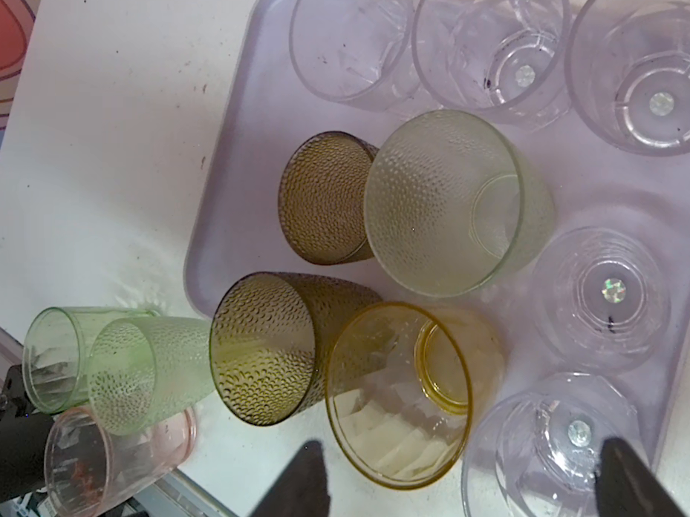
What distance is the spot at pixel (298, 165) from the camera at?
That's 30.7 cm.
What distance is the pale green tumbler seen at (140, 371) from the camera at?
That's 38.9 cm.
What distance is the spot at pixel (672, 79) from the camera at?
That's 23.8 cm.
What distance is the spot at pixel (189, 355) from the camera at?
That's 40.5 cm.
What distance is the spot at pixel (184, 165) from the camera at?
That's 48.9 cm.
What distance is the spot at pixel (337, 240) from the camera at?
That's 29.2 cm.
